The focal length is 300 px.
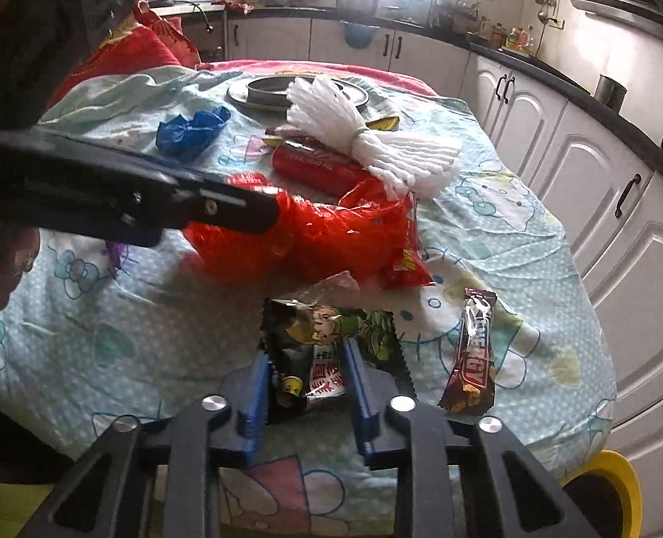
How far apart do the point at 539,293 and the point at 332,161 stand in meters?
0.187

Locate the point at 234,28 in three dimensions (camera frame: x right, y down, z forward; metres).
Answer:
(-0.466, -1.254, 1.086)

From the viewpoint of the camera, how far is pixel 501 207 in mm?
251

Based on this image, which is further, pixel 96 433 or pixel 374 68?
pixel 374 68

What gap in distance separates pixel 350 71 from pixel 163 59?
41.5cm

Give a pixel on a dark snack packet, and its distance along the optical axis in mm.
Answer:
(319,344), 117 mm

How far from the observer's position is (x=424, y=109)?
0.390m

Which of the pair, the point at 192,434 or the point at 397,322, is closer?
the point at 192,434

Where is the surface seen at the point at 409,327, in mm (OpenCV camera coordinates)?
(42, 31, 155)

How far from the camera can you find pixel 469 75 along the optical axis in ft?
3.880

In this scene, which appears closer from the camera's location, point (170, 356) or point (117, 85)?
point (170, 356)

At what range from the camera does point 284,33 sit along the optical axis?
113.7 cm

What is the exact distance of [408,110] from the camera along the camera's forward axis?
376mm

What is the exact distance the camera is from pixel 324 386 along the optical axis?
0.357ft

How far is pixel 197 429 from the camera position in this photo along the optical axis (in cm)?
6.2

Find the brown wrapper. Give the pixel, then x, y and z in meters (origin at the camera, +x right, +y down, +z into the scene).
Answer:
[471,349], at (0.072, 0.040, 0.134)

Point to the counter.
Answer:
(606, 111)

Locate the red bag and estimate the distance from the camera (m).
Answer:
(334, 233), 0.137 m

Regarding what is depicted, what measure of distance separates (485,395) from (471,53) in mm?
1703

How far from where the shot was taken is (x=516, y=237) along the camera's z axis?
8.88 inches
